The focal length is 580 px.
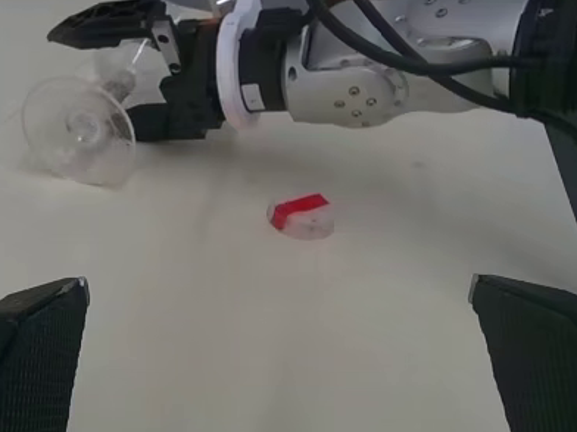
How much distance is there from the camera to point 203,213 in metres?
0.331

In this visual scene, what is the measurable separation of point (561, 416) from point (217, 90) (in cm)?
28.3

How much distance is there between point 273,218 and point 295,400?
11.8 cm

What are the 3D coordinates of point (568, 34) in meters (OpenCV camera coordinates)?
(0.126, -0.082, 0.275)

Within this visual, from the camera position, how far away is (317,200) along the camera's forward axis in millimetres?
344

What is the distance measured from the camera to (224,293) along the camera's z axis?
285mm

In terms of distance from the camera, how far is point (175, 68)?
0.337m

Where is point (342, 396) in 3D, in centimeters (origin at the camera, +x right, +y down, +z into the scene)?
(2.3, 7.7, 24.7)

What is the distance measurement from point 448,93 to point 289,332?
0.478ft

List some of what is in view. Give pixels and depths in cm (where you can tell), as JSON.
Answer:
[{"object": "clear stemmed wine glass", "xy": [81, 130]}, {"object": "red-and-white cap", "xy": [299, 215], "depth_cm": 32.7}]

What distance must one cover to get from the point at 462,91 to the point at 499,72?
18mm

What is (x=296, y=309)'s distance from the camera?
28.4 centimetres

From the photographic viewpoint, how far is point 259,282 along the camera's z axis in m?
0.295

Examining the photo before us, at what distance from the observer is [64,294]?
3.50 inches

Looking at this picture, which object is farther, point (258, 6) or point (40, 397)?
point (258, 6)

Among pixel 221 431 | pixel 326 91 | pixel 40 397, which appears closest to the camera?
pixel 40 397

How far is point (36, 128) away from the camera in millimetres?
336

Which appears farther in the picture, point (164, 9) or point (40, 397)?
point (164, 9)
